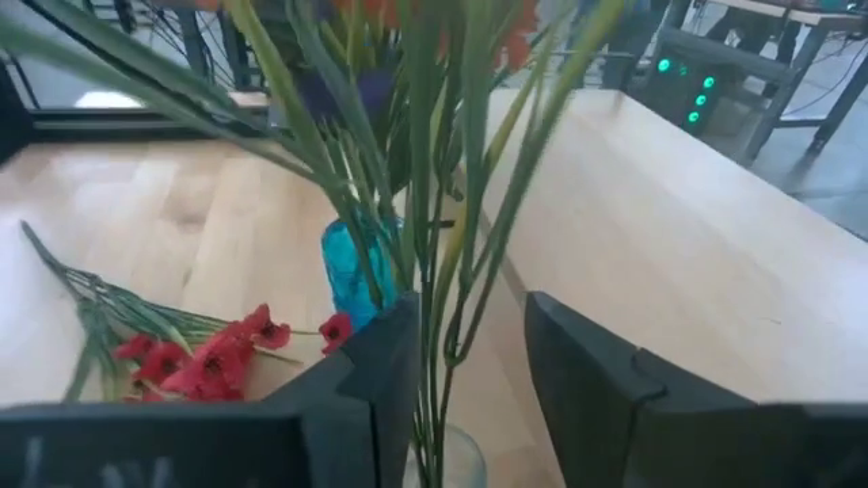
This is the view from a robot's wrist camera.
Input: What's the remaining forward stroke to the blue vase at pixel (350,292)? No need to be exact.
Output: 8 inches
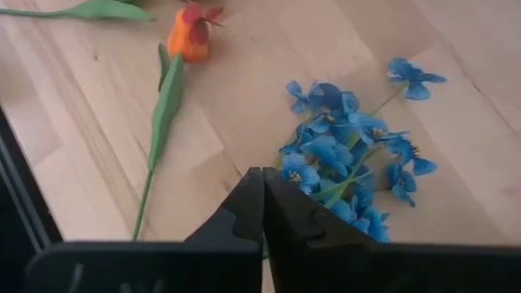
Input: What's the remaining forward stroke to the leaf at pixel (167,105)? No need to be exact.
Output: 6 inches
